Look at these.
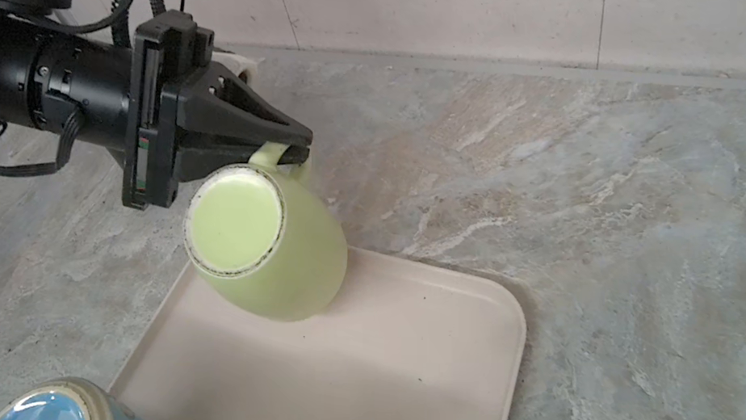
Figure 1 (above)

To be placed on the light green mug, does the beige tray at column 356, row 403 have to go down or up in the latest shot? Up
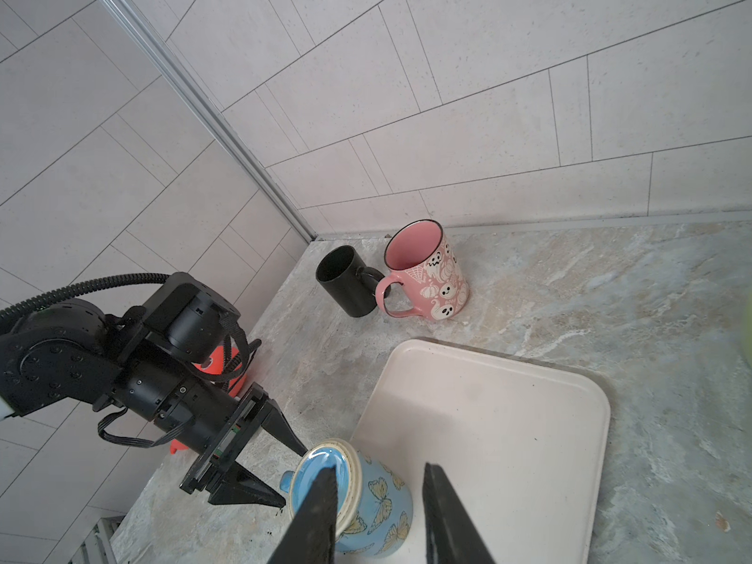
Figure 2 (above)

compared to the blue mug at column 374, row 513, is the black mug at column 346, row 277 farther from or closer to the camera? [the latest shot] Farther
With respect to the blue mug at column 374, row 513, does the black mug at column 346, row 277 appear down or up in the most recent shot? Up
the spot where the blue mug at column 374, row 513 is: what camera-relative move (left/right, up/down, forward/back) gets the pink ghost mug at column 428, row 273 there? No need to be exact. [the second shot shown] Left 67 millimetres / down 215 millimetres / back 120 millimetres
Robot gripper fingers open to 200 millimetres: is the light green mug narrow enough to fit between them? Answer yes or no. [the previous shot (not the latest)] Yes
